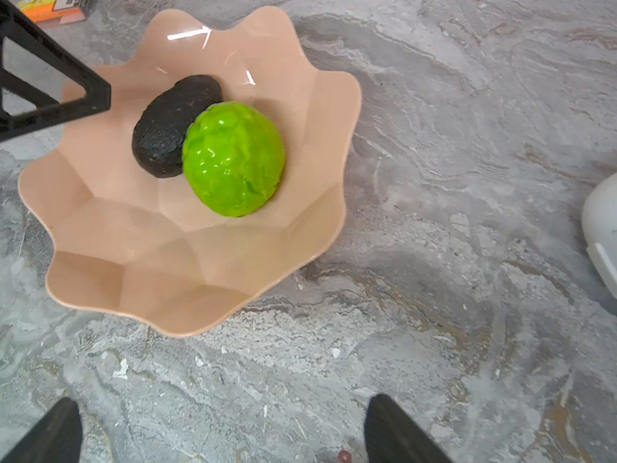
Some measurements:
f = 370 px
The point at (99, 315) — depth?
The point at (99, 315) sits 27.1 centimetres from the camera.

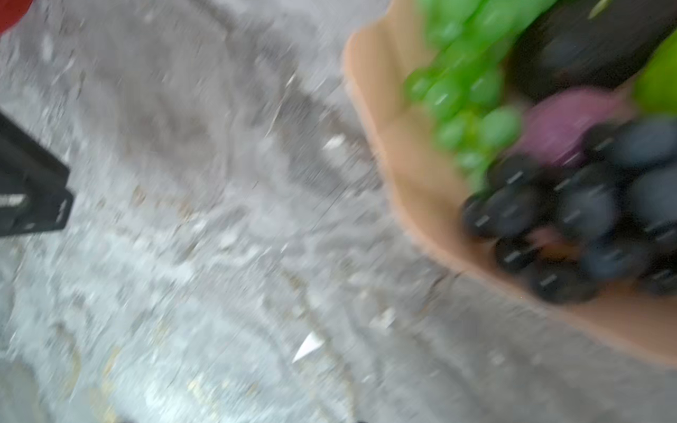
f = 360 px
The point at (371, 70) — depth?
The point at (371, 70) sits 20.9 centimetres from the camera.

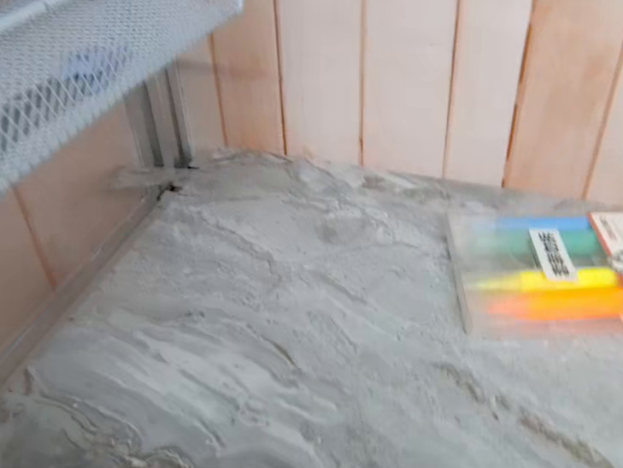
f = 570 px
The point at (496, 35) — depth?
The point at (496, 35) sits 40.4 centimetres from the camera.

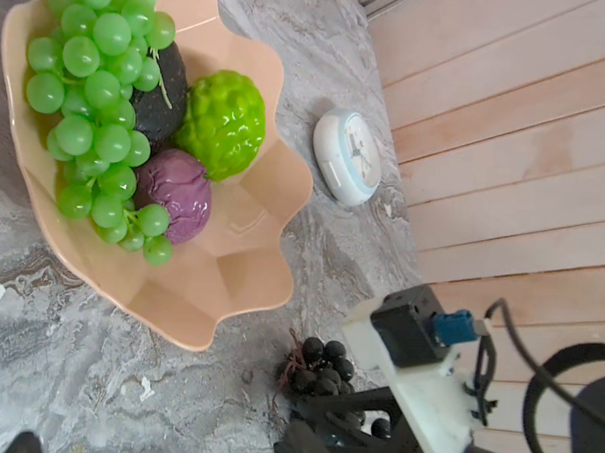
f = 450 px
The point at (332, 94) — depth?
The point at (332, 94) sits 61.1 centimetres from the camera.

